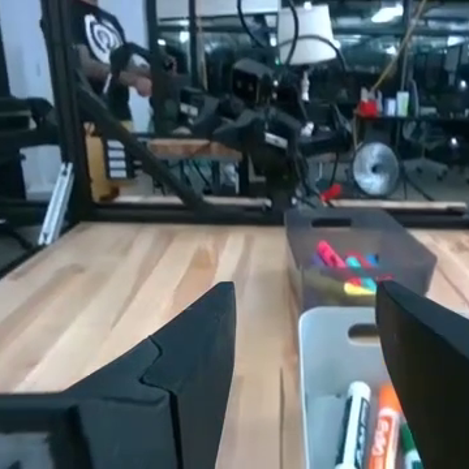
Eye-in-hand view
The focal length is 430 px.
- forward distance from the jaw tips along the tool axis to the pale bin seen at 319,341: 181 mm.
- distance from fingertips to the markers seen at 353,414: 225 mm.
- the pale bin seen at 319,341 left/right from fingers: Right 24 mm.
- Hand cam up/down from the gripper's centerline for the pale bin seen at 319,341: Down.
